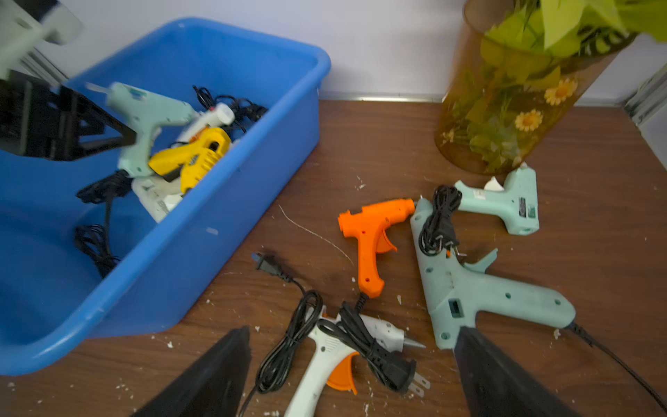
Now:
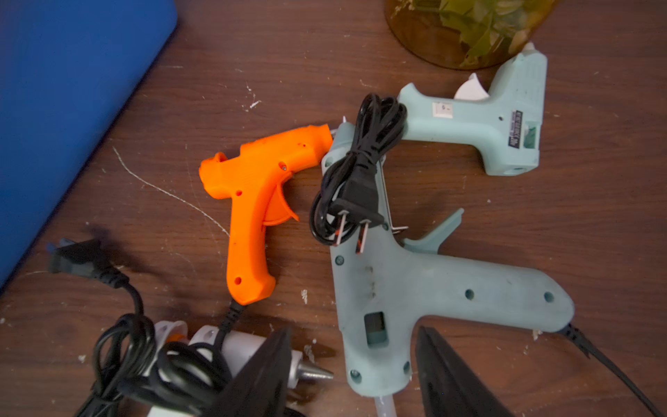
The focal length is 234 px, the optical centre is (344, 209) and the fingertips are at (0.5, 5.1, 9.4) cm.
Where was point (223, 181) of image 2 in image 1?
[354, 225]
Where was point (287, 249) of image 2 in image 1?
[386, 269]
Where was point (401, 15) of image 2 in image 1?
[446, 144]
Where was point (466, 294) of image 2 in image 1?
[506, 295]
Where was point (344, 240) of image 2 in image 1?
[435, 254]
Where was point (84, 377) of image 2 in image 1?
[258, 341]
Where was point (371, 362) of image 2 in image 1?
[455, 326]
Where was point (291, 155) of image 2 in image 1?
[392, 214]
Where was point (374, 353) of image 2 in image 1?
[456, 321]
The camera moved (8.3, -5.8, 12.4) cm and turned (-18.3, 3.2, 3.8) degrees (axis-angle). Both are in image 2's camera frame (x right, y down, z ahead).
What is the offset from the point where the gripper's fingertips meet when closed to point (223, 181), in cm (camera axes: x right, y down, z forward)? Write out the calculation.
Match in image 1: (354, 225)
Lens distortion: small
Without the rotation = (354, 225) rotated by (18.3, -3.2, -3.8) degrees = (339, 149)
Shift in x = 339 - 223 = 116 px
Pixels from centre = 339 - 344 = -5 px
Depth = (focal length * move right - pixels from centre * move ahead) / shift = (234 * 8.3 - (-5) * 12.4) / 116 = (1942.2 - (-62)) / 116 = 2004.2 / 116 = 17.3 cm
Right of the camera = (x - centre x) * depth / focal length = (223 - 344) * 17.3 / 234 = -8.9 cm
Down from the camera = (y - centre y) * depth / focal length = (181 - 209) * 17.3 / 234 = -2.1 cm
Offset = (right, down, depth) - fingertips = (-8.9, -2.1, 17.3) - (0.5, 5.1, 9.4) = (-9.4, -7.2, 7.9) cm
If I closed now, would that point be between the fingertips? no
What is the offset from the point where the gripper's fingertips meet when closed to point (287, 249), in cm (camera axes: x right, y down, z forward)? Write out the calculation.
Match in image 1: (386, 269)
Lens distortion: small
Without the rotation = (386, 269) rotated by (18.3, -3.2, -3.8) degrees = (373, 190)
Shift in x = 373 - 287 = 86 px
Pixels from centre = 373 - 344 = 29 px
Depth = (focal length * move right - pixels from centre * move ahead) / shift = (234 * 8.3 - 29 * 12.4) / 86 = (1942.2 - 359.6) / 86 = 1582.6 / 86 = 18.4 cm
Right of the camera ≈ -4.5 cm
Down from the camera ≈ 2.9 cm
Offset = (right, down, depth) - fingertips = (-4.5, 2.9, 18.4) - (0.5, 5.1, 9.4) = (-5.0, -2.2, 9.0) cm
If I closed now, would that point be between the fingertips? no
